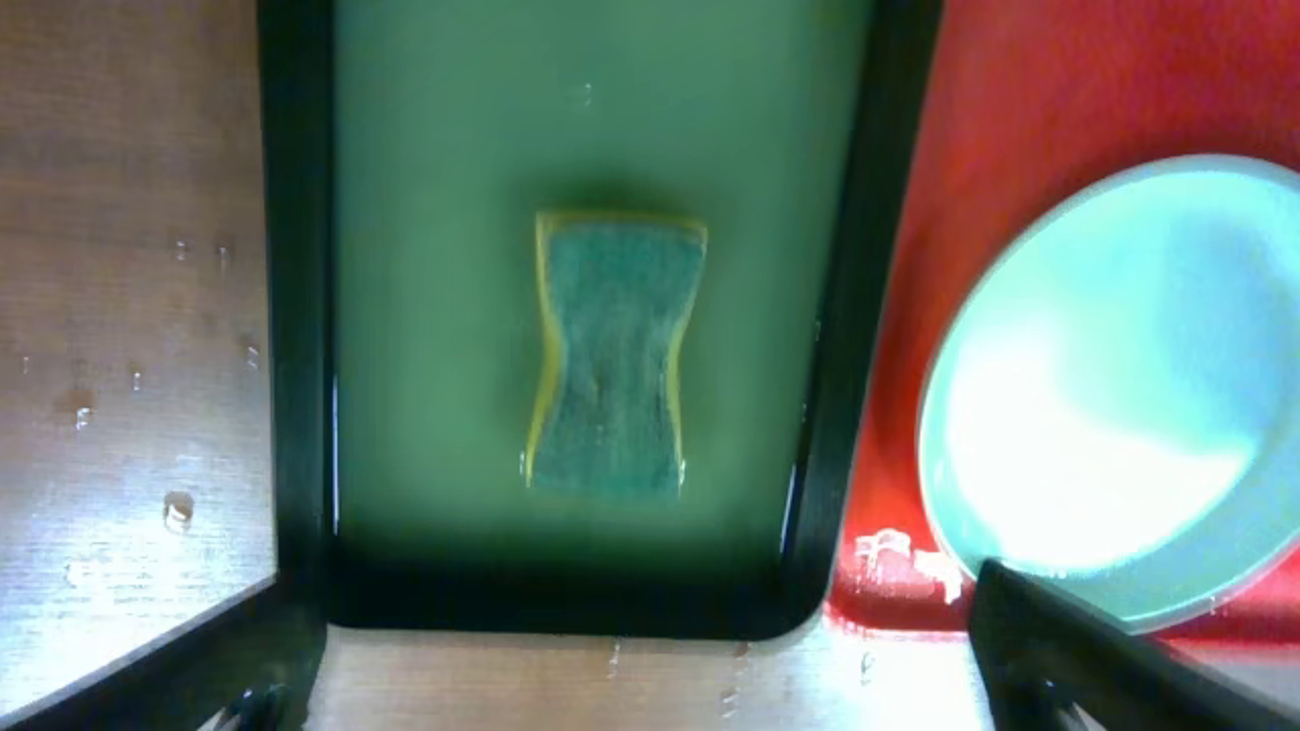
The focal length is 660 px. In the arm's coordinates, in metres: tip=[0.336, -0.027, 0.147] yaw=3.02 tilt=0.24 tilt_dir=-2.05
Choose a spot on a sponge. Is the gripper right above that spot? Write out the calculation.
Sponge: pixel (620, 260)
Spot straight below the gripper: (616, 382)
Error right in the image ≈ 0.001 m
Error up in the image ≈ 0.040 m
Image right, in the arm's axes = (cos(yaw), sin(yaw)) = (cos(3.02), sin(3.02)) = (-0.993, 0.121)
Image up, in the arm's axes = (-sin(yaw), cos(yaw)) = (-0.121, -0.993)
Move = error right * image right + error up * image up = 0.001 * (-0.993, 0.121) + 0.040 * (-0.121, -0.993) = (-0.006, -0.040) m
Goal = tip + move = (0.336, -0.027) + (-0.006, -0.040) = (0.330, -0.067) m
Length of the move = sqrt((-0.006)^2 + (-0.040)^2) = 0.040 m
Lined up (within 0.02 m)? 0.040 >= 0.02, so no
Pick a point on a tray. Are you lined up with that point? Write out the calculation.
Tray: pixel (1077, 94)
Spot straight below the gripper: (616, 382)
Error right in the image ≈ 0.166 m
Error up in the image ≈ 0.099 m
Image right, in the arm's axes = (cos(yaw), sin(yaw)) = (cos(3.02), sin(3.02)) = (-0.993, 0.121)
Image up, in the arm's axes = (-sin(yaw), cos(yaw)) = (-0.121, -0.993)
Move = error right * image right + error up * image up = 0.166 * (-0.993, 0.121) + 0.099 * (-0.121, -0.993) = (-0.177, -0.078) m
Goal = tip + move = (0.336, -0.027) + (-0.177, -0.078) = (0.159, -0.105) m
Length of the move = sqrt((-0.177)^2 + (-0.078)^2) = 0.193 m
Lined up (within 0.02 m)? 0.193 >= 0.02, so no
